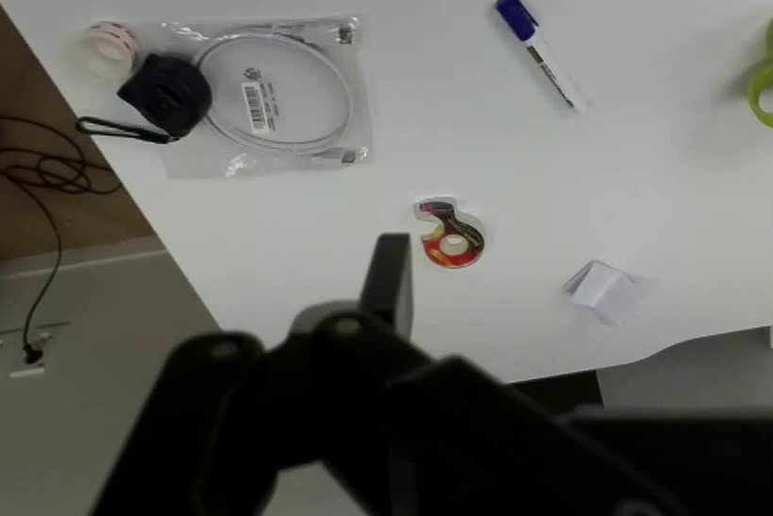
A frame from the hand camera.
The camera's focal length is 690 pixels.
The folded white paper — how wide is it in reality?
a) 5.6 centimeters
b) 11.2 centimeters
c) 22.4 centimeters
a)
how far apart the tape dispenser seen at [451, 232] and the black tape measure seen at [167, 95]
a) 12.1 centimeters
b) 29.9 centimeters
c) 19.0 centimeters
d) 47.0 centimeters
b)
